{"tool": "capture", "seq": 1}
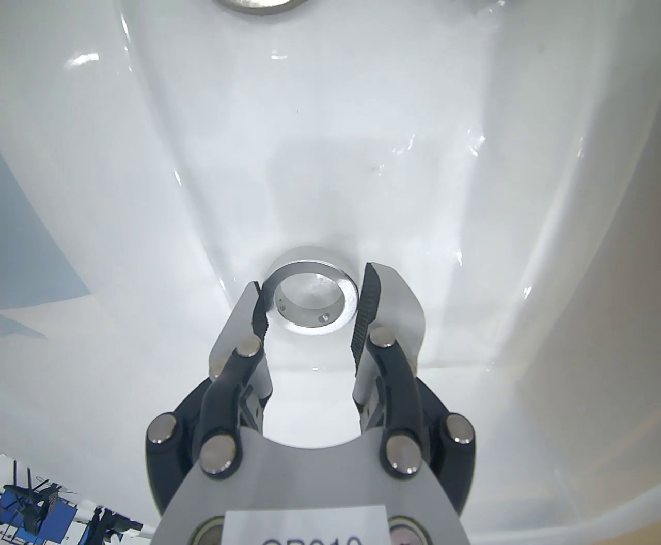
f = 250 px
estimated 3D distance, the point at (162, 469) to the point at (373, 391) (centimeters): 6.3
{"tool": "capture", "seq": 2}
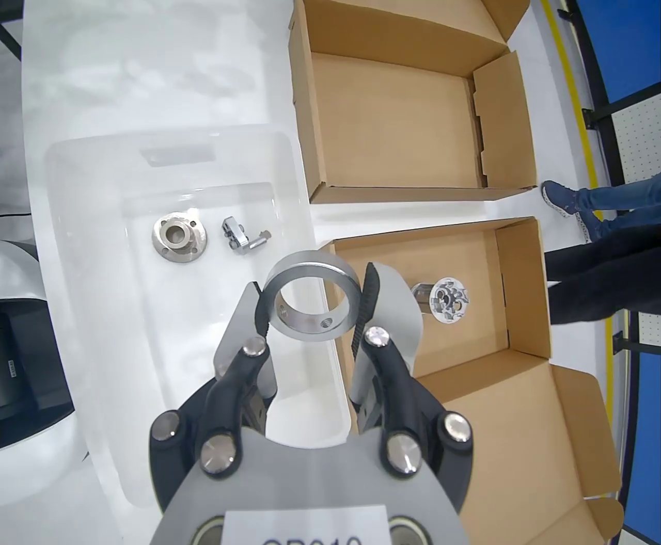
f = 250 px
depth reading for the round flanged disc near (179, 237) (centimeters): 27.2
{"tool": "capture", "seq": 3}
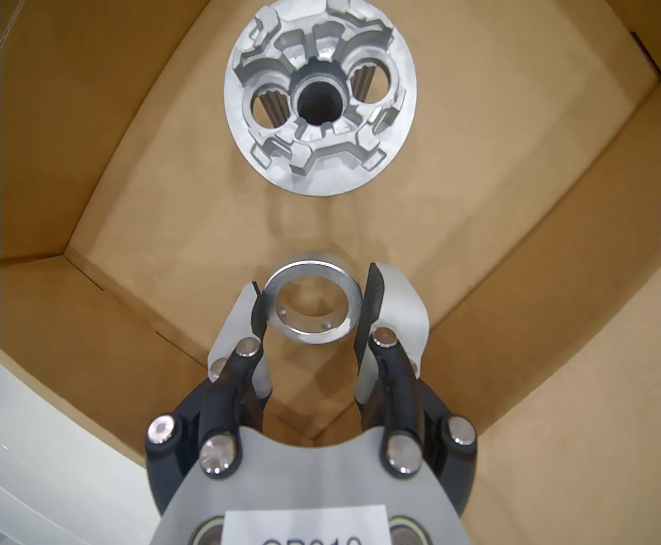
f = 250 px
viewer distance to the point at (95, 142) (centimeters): 11.2
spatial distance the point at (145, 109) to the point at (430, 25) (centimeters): 15.7
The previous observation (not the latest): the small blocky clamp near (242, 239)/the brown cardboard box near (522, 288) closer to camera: small blocky clamp
